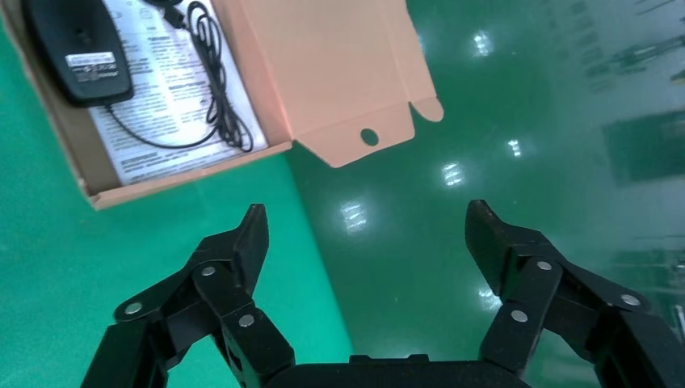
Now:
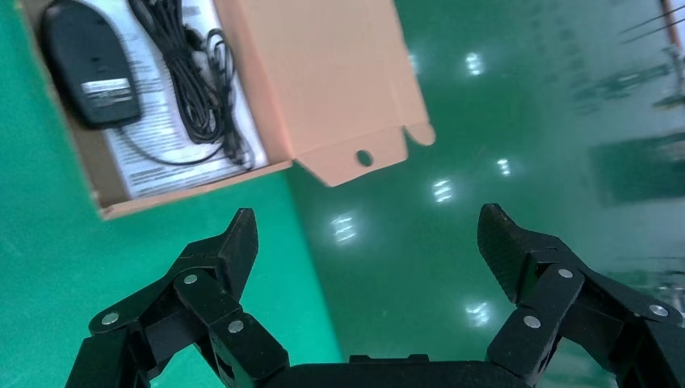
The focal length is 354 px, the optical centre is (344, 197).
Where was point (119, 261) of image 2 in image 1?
[113, 252]
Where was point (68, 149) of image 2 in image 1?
[52, 133]
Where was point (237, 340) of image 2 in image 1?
on the gripper
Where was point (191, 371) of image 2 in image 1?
[194, 366]
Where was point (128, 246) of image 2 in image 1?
[121, 236]
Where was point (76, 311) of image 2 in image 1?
[68, 306]
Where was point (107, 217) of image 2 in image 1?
[96, 206]
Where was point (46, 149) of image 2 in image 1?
[28, 134]
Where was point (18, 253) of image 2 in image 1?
[3, 246]
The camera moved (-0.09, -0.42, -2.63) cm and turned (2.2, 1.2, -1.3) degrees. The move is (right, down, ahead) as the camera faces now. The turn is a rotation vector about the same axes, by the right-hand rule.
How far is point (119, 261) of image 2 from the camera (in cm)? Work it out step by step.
Match in image 1: (113, 252)
Lens distortion: small
Without the rotation = (113, 252) rotated by (-2.2, -1.2, 1.3) degrees = (99, 261)
Disparity in x = 99 − 119 = -20 px
Pixels from centre = 99 − 344 = -245 px
Depth = (focal length × move right − pixels from centre × move ahead) ÷ disparity = (354 × (-0.09) − (-245) × (-2.63)) ÷ (-20) = (-31.86 − 644.35) ÷ (-20) = -676.21 ÷ (-20) = 33.8 cm
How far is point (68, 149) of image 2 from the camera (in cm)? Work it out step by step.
Match in image 1: (52, 133)
Lens distortion: small
Without the rotation = (52, 133) rotated by (-2.2, -1.2, 1.3) degrees = (43, 139)
Disparity in x = 43 − 68 = -25 px
Pixels from centre = 43 − 344 = -301 px
Depth = (focal length × move right − pixels from centre × move ahead) ÷ disparity = (354 × (-0.09) − (-301) × (-2.63)) ÷ (-25) = (-31.86 − 791.63) ÷ (-25) = -823.49 ÷ (-25) = 32.9 cm
